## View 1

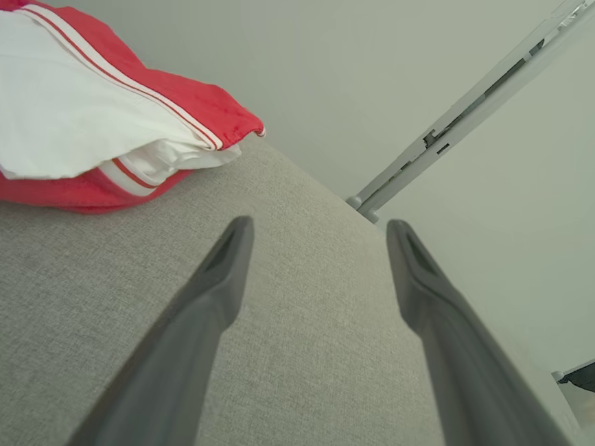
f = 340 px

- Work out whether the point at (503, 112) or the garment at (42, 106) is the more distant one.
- the point at (503, 112)
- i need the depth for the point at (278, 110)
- around 803 mm
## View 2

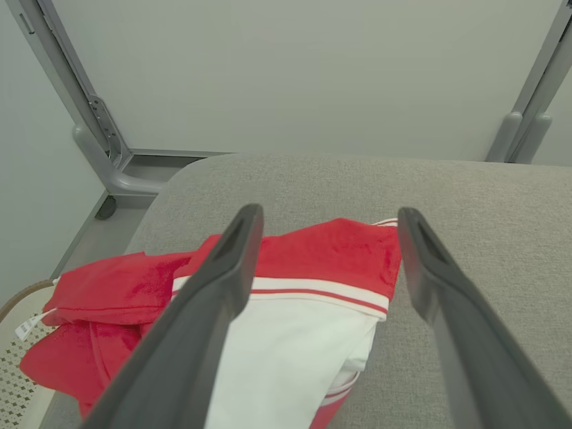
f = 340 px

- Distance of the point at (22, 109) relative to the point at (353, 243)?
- around 653 mm
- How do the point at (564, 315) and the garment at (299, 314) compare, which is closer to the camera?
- the garment at (299, 314)
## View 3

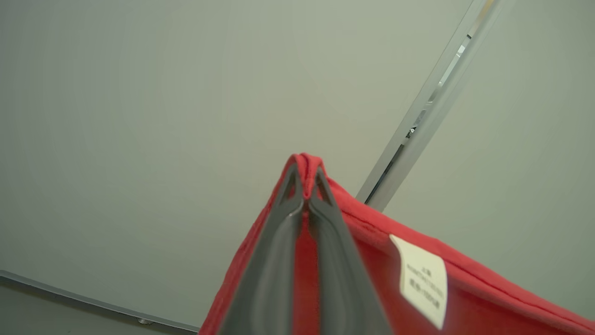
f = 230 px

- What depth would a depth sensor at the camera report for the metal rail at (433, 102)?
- around 491 mm
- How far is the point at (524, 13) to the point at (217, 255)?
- around 868 mm
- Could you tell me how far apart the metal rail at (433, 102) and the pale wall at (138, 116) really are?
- around 612 mm
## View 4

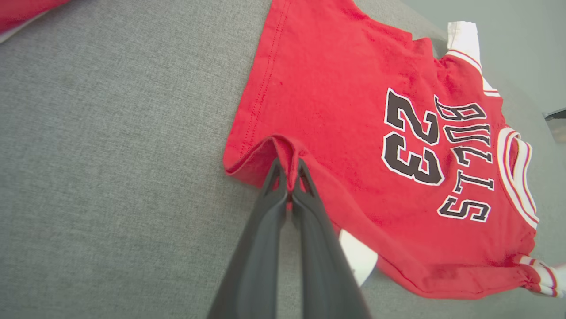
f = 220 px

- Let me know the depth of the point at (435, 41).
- around 335 mm
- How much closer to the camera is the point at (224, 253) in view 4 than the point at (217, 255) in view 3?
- 385 mm
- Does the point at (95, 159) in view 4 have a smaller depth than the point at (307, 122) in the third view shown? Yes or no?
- yes
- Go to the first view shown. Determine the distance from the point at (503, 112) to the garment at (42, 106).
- around 870 mm
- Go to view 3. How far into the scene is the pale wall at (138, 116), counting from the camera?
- around 434 mm
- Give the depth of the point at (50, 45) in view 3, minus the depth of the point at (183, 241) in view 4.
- 243 mm
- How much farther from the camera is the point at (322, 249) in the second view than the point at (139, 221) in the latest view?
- 129 mm
